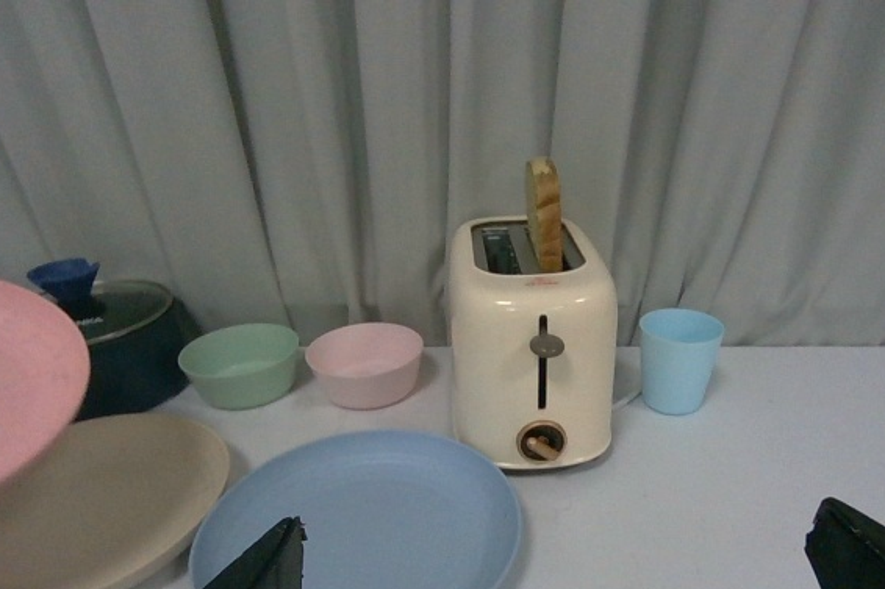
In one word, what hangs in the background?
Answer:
Curtain
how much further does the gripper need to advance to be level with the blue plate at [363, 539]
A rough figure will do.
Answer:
About 259 mm.
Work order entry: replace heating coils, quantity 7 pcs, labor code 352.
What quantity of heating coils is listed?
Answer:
The quantity listed is 7 pcs.
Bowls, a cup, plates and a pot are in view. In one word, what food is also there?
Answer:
Bread
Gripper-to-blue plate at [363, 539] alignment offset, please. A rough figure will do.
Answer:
Left by 94 mm and down by 257 mm.
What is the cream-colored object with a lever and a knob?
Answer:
A toaster
